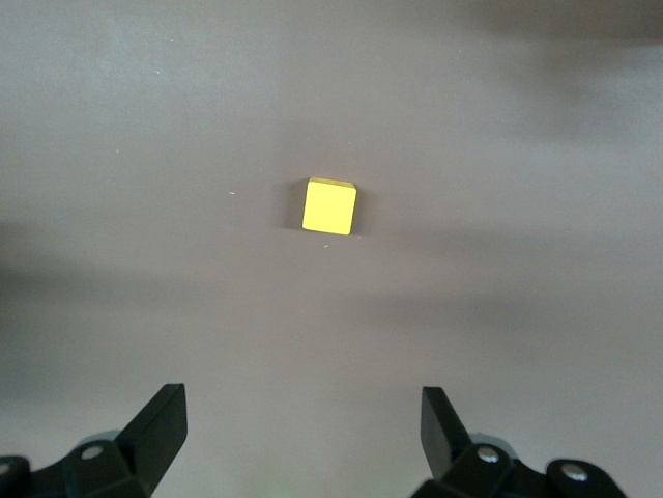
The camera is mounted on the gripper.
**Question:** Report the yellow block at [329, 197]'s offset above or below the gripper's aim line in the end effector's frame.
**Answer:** Up: 8.4 cm.

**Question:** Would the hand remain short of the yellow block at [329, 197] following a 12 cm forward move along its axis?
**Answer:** Yes.

